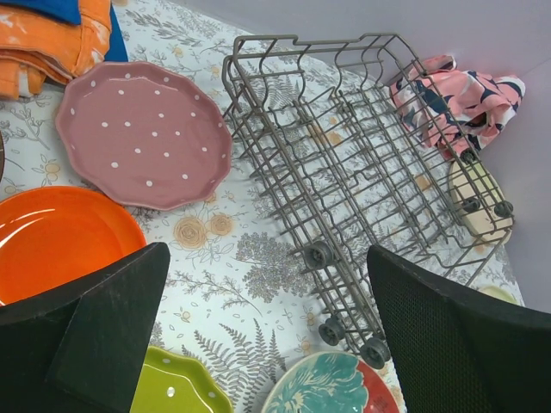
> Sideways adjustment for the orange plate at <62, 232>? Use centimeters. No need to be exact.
It comes to 20 cm left.
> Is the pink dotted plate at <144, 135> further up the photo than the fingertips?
Yes.
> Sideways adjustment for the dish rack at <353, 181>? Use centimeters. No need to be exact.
It comes to 14 cm right.
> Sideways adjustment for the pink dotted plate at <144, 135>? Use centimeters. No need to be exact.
It comes to 15 cm left.
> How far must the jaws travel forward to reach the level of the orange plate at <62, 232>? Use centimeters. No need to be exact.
Something like 10 cm.
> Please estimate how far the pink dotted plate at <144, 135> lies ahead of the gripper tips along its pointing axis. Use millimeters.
About 239 mm.
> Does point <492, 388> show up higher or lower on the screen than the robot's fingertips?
Point <492, 388> is lower in the picture.
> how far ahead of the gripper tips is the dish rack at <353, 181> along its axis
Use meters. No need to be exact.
Approx. 0.32 m.
